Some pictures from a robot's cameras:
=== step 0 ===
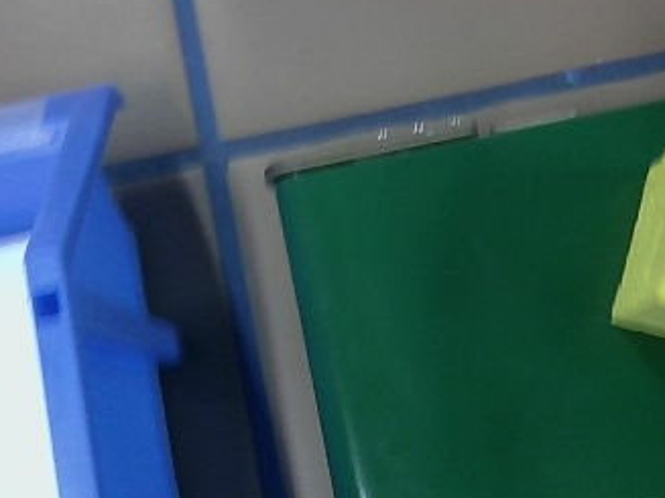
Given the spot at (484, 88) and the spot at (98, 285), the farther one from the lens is the spot at (484, 88).
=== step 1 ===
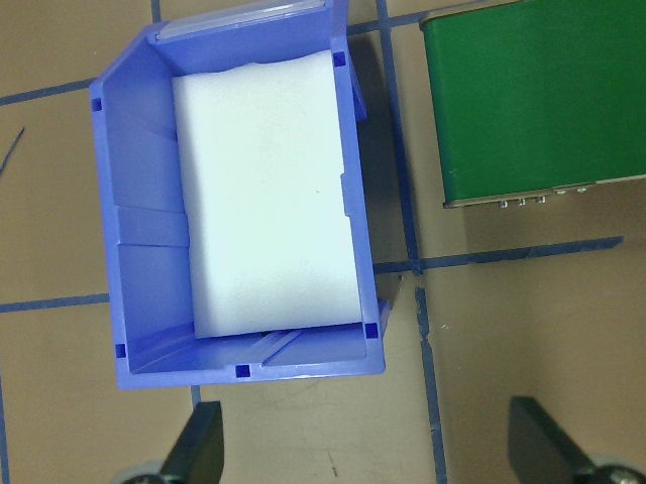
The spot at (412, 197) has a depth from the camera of 45 centimetres.
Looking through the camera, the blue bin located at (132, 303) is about 36 centimetres away.
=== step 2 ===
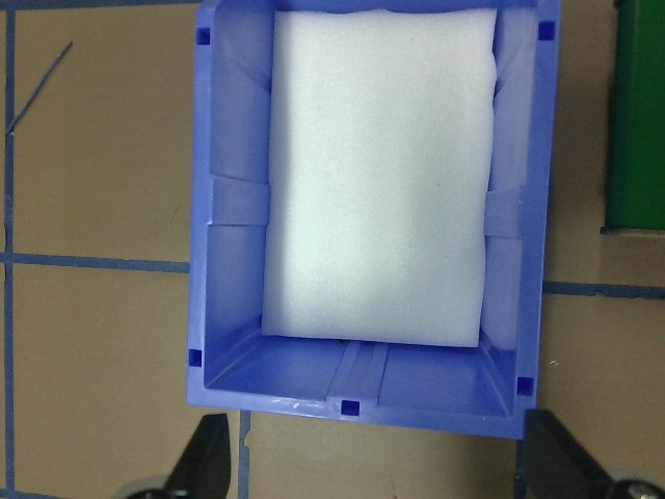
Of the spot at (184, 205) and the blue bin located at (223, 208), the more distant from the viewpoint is the spot at (184, 205).
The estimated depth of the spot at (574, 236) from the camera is 38 centimetres.
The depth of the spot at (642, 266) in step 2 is 38 centimetres.
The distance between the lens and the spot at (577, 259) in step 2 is 38 centimetres.
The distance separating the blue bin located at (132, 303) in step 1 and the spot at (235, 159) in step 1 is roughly 17 centimetres.
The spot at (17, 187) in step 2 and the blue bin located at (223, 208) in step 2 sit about 29 centimetres from each other.
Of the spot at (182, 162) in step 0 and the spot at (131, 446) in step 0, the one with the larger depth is the spot at (182, 162) in step 0.
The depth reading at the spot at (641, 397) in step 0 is 33 centimetres.
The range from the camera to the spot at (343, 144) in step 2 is 38 centimetres.
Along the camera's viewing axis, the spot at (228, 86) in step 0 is 44 centimetres out.
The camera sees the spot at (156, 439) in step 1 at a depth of 50 centimetres.
